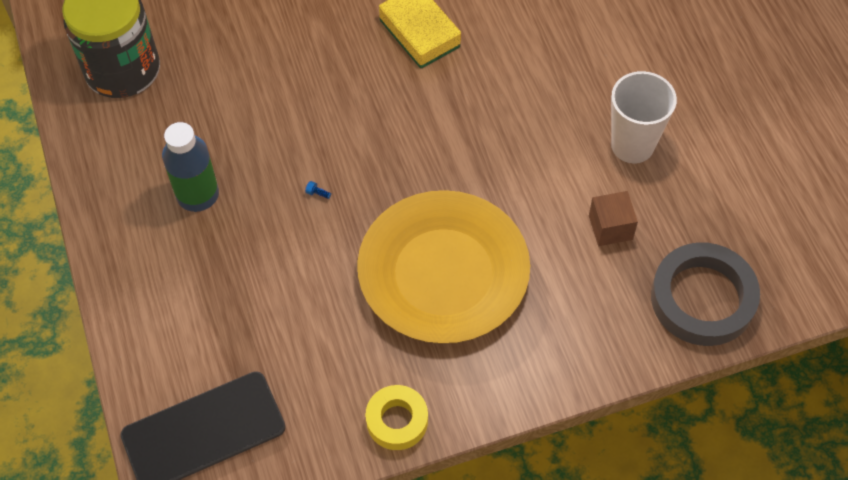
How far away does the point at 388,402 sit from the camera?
4.247ft

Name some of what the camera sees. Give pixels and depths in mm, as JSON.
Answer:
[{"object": "cup", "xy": [642, 106], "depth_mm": 1436}]

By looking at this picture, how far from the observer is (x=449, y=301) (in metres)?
1.362

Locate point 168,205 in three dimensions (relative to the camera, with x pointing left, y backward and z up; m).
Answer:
(0.283, -1.428, 0.038)

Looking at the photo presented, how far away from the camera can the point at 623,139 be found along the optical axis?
1.409 m

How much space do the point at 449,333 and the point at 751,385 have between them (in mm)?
887

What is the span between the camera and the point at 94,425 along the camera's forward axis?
79.97 inches

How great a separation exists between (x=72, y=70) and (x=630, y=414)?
1.018 m

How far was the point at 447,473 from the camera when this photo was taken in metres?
1.987

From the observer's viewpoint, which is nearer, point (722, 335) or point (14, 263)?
point (722, 335)

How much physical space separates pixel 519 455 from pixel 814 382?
1.606 ft

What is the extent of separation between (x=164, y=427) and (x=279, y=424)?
0.378ft

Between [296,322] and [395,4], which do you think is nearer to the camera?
[296,322]

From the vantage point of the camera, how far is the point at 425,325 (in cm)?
134.0

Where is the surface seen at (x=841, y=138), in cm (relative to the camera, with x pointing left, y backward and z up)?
(-47.4, -146.3, 11.5)

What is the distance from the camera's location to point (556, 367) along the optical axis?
4.359 feet

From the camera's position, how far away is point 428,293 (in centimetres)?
136.7

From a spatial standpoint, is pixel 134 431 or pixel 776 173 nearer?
pixel 134 431
